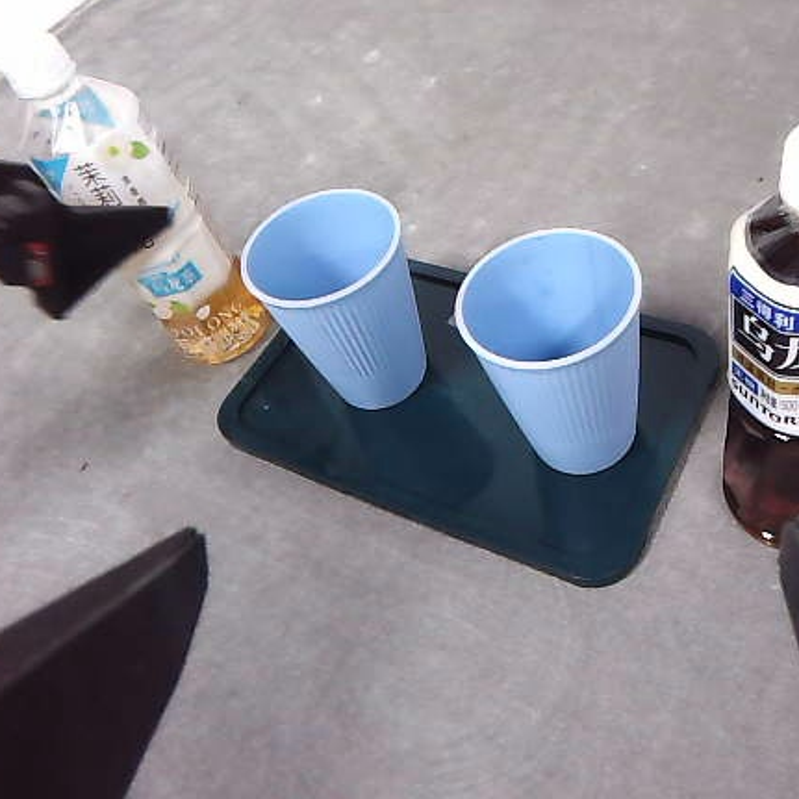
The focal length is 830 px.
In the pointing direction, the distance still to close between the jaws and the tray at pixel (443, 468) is 11.3 inches.
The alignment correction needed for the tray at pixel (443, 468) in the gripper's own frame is 1.0 inches to the left and 5.8 inches down.
